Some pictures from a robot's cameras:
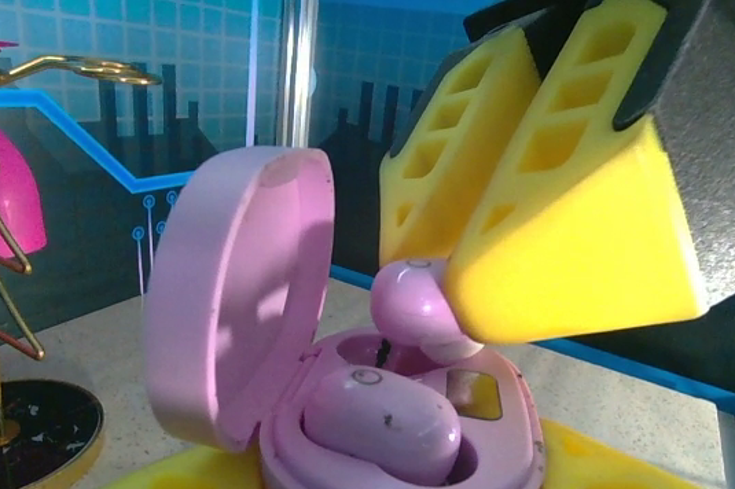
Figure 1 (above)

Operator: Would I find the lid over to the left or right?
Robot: Left
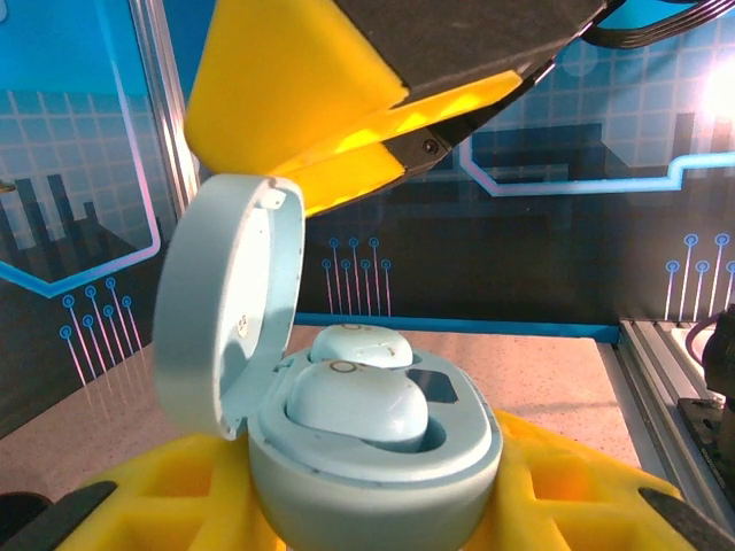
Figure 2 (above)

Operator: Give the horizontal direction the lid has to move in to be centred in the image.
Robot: Right
